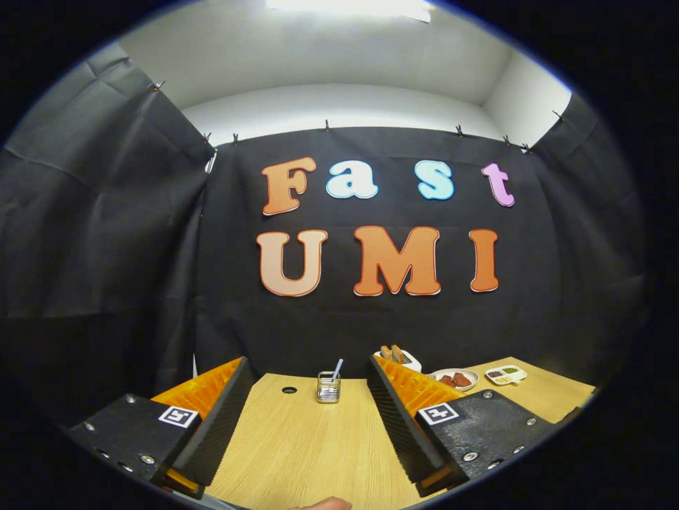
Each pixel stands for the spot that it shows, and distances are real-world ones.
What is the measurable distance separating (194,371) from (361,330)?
755mm

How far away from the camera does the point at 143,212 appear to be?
581 millimetres

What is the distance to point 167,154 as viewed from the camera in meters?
0.687

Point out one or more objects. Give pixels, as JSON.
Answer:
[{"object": "small clear glass cup", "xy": [328, 387]}, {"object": "light wooden table", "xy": [303, 446]}]

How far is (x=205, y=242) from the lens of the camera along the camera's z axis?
916mm

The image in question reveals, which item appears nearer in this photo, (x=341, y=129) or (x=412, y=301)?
(x=412, y=301)

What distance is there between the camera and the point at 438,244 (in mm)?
876

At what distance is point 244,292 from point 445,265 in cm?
81.9

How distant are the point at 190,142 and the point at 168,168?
0.843 ft

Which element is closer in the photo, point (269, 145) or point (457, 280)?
point (457, 280)

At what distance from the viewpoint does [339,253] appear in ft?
2.879

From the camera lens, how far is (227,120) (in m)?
1.276

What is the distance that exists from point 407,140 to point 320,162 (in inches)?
19.08

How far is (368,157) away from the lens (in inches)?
39.41

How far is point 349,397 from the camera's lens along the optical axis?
1.847 feet

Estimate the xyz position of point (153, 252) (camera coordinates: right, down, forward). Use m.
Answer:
(-0.659, -0.019, 0.634)

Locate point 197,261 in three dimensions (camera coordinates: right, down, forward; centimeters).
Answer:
(-62.2, 2.9, 88.8)
